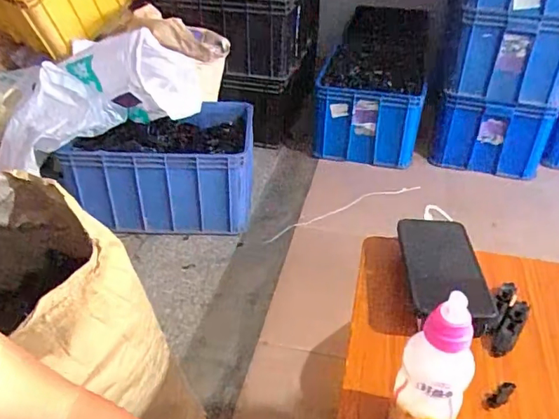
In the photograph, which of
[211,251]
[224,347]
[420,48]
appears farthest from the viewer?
[420,48]

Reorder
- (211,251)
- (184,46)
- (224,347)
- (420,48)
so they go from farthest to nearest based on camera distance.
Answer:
(420,48), (184,46), (211,251), (224,347)

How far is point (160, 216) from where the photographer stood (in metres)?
1.733

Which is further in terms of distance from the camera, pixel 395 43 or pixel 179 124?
pixel 395 43

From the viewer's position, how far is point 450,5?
1.900m

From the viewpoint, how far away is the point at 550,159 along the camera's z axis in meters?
2.123

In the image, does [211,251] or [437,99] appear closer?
[211,251]

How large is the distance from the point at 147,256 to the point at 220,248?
246mm

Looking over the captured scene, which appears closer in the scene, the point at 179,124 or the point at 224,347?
the point at 224,347

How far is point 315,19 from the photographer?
235.0 cm

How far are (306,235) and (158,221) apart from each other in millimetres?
518

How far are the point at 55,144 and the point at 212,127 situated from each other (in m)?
0.576

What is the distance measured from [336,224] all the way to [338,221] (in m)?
0.018

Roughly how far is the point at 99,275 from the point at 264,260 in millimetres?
1064

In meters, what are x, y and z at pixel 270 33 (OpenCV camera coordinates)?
(-0.041, -0.795, 2.263)

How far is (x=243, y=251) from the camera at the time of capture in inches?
69.77

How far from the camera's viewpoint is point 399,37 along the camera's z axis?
2.208 metres

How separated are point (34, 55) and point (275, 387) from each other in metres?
1.797

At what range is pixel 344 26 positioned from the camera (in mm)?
2424

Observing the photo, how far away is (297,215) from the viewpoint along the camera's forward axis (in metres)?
1.808

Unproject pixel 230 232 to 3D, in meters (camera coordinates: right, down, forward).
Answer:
(-0.175, 0.081, 1.791)

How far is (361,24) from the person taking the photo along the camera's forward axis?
2.346 meters

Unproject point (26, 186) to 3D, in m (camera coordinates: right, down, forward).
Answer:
(-0.345, -0.031, 0.685)
